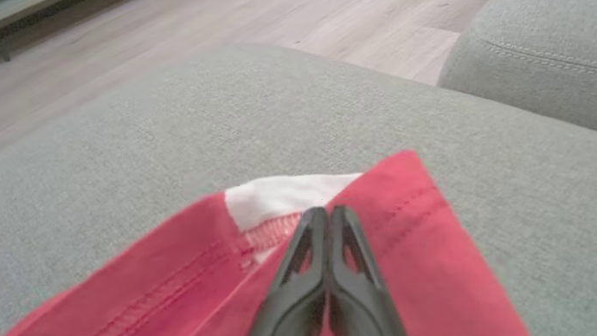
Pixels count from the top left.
The surface at <136, 207> is at a depth of 25.9 cm.
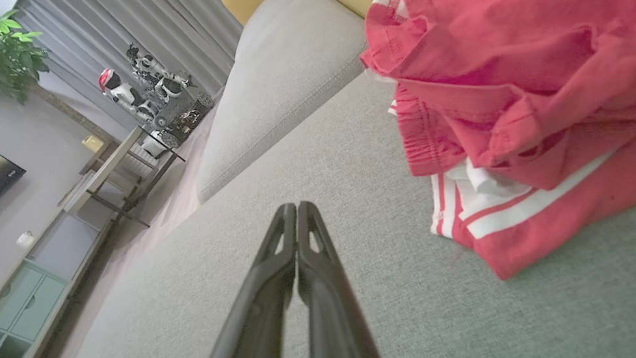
The surface at <118, 236> is at a depth of 261.5 cm.
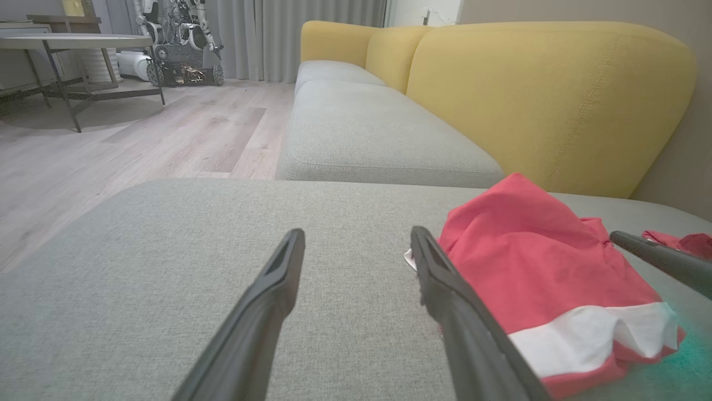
The surface at <261, 39> is at a depth of 307.8 cm.
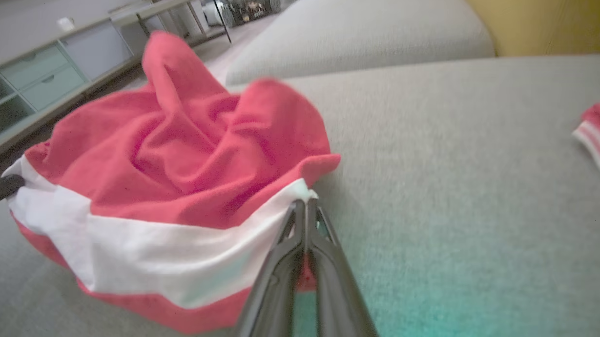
The surface at <196, 235> is at a depth of 10.4 cm.
